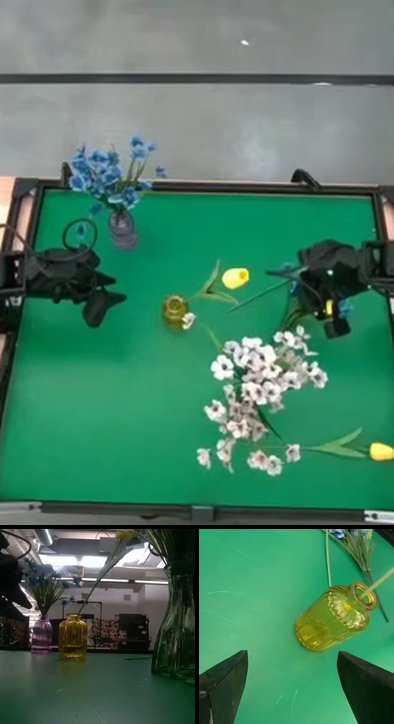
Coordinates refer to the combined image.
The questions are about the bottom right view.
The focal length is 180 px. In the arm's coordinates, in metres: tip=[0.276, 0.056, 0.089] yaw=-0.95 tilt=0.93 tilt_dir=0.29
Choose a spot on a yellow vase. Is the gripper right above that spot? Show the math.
Yellow vase: pixel (331, 618)
Spot straight below the gripper: (244, 687)
Offset right in the picture ≈ 0.070 m
Offset up in the picture ≈ 0.064 m
Picture right, in the arm's axes = (cos(yaw), sin(yaw)) = (cos(-0.95), sin(-0.95)) = (0.582, -0.813)
Picture up, in the arm's axes = (-sin(yaw), cos(yaw)) = (0.813, 0.582)
Move = offset right × picture right + offset up × picture up = 0.070 × (0.582, -0.813) + 0.064 × (0.813, 0.582) = (0.093, -0.020) m
Goal = tip + move = (0.276, 0.056) + (0.093, -0.020) = (0.369, 0.036) m
Distance to move = √(0.093² + (-0.020)²) = 0.095 m
Lined up (within 0.02 m)? 0.095 ≥ 0.02, so no
